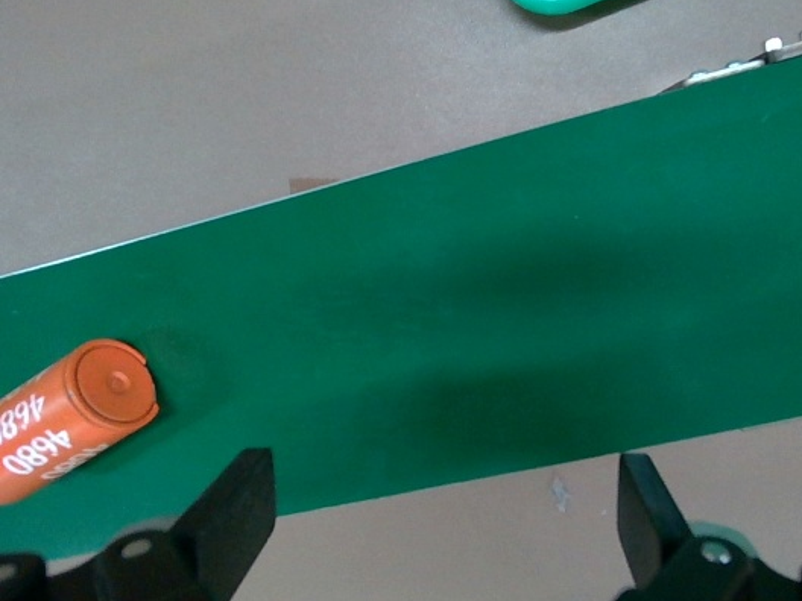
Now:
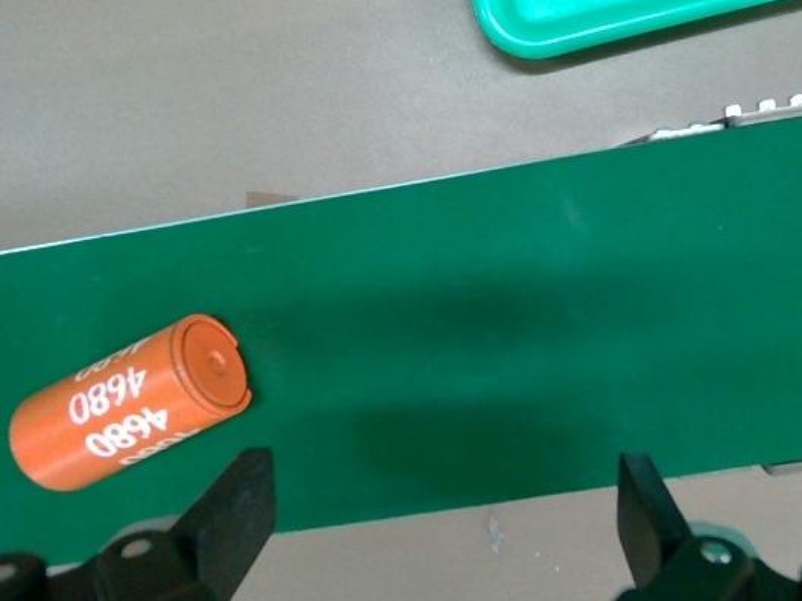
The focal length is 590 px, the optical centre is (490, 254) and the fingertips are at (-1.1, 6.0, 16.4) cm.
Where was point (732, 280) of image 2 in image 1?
[785, 222]
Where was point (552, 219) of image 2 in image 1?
[580, 179]
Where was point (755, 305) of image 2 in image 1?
out of view
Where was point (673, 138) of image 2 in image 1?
[709, 81]
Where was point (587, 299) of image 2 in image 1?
[620, 260]
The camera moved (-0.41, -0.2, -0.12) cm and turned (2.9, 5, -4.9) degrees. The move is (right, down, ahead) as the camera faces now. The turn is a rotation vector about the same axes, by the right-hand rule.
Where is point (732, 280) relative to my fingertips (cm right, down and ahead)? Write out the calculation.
Match in image 1: (785, 222)
Lens distortion: small
Without the rotation = (785, 222) rotated by (-2.9, -5, 4.9) degrees = (723, 275)
Parallax in x = 723 − 732 = -9 px, too small to triangulate
Depth ≈ 25.2 cm
Right of the camera = (x − centre x) × depth ÷ focal length = (732 − 490) × 25.2 ÷ 590 = 10.3 cm
Down from the camera = (y − centre y) × depth ÷ focal length = (280 − 254) × 25.2 ÷ 590 = 1.1 cm
From the fingertips = (right, down, depth) − fingertips = (10.3, 1.1, 25.2) − (-1.1, 6.0, 16.4) = (11.4, -4.9, 8.8) cm
Between the fingers? no
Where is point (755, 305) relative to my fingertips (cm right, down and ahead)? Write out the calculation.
Match in image 1: out of view, so can't triangulate
Depth ≈ 25.3 cm
Right of the camera = (x − centre x) × depth ÷ focal length = (755 − 490) × 25.3 ÷ 590 = 11.4 cm
Down from the camera = (y − centre y) × depth ÷ focal length = (305 − 254) × 25.3 ÷ 590 = 2.2 cm
From the fingertips = (right, down, depth) − fingertips = (11.4, 2.2, 25.3) − (-1.1, 6.0, 16.4) = (12.5, -3.8, 8.9) cm
Between the fingers? no
